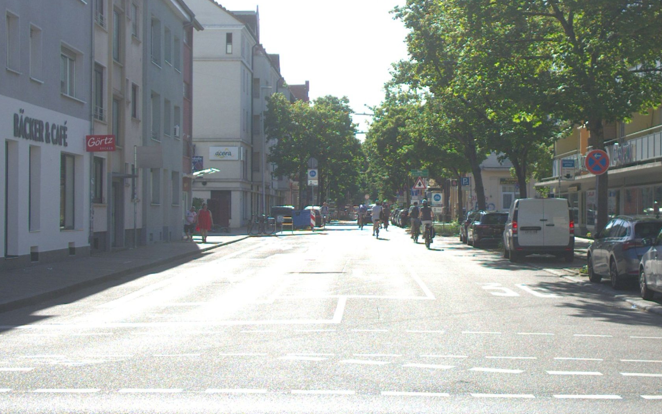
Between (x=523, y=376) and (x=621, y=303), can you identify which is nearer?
(x=523, y=376)

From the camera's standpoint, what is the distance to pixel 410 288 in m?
26.0

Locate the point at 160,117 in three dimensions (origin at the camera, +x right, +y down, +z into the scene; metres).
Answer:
(-6.33, -3.28, 50.01)

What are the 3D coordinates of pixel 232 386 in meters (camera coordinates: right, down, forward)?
(-0.84, 1.51, 11.44)

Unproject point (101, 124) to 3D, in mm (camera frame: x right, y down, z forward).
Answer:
(-6654, -2384, 39069)

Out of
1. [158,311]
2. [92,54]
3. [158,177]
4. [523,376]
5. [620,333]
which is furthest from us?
[158,177]

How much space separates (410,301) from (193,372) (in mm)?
10079

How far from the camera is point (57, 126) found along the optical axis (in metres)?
33.7

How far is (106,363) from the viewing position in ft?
44.2

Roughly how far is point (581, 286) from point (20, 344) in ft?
49.0

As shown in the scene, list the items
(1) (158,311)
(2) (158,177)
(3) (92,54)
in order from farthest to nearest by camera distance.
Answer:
(2) (158,177), (3) (92,54), (1) (158,311)

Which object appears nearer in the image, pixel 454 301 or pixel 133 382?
pixel 133 382

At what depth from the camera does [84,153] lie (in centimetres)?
3785

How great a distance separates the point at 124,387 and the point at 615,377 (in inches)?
180

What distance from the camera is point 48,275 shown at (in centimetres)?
2881

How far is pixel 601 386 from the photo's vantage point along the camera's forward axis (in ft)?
38.6

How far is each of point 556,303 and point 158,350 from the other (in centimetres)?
1008

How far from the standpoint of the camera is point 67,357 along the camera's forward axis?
14156 mm

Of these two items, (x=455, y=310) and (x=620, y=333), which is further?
(x=455, y=310)

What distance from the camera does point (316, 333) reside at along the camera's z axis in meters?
16.9

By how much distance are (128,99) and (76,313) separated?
24.2 m

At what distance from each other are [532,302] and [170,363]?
10737 millimetres

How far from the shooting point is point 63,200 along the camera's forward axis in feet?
113
